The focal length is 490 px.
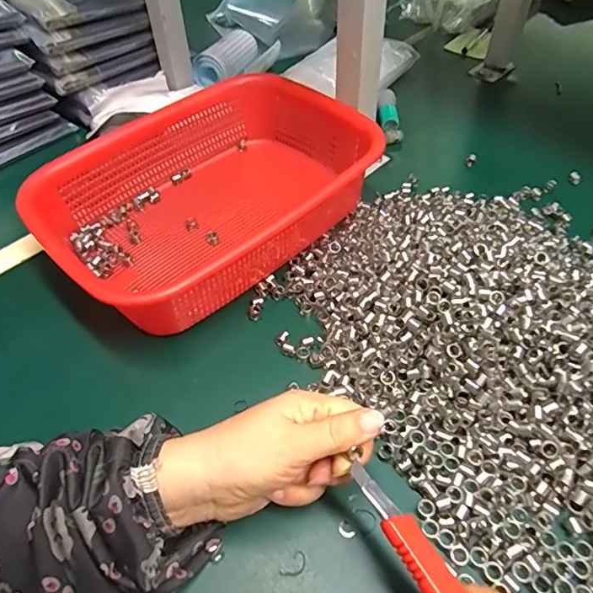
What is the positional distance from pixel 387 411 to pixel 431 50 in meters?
0.630

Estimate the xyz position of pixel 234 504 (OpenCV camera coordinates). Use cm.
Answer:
(-3.3, 11.2, 26.2)

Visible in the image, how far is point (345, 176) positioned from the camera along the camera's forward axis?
0.395 m

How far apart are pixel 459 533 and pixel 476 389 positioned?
9.3 cm

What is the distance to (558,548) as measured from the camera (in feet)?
0.909

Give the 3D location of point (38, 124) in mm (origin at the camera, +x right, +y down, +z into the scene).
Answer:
(-311, -207, 588)

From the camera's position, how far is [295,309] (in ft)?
1.329

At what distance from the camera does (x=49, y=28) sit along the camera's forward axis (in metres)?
0.535

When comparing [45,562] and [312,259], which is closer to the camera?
[45,562]

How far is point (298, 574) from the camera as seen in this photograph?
279mm

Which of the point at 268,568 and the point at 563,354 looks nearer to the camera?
the point at 268,568

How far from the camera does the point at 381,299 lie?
0.373 metres

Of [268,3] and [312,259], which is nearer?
[312,259]

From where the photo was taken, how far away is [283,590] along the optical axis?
0.275 m

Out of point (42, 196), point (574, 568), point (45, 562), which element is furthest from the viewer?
point (42, 196)

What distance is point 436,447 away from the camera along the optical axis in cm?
31.8

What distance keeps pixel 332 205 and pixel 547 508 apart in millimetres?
295

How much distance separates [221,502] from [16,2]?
0.596 meters

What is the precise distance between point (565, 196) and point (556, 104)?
8.71 inches

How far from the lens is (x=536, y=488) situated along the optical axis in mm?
299

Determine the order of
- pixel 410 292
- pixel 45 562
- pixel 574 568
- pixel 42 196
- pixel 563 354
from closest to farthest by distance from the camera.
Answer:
pixel 45 562 < pixel 574 568 < pixel 563 354 < pixel 410 292 < pixel 42 196

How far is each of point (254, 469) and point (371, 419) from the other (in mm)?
66

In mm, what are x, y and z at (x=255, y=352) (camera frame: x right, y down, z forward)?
(-32, 44, 383)
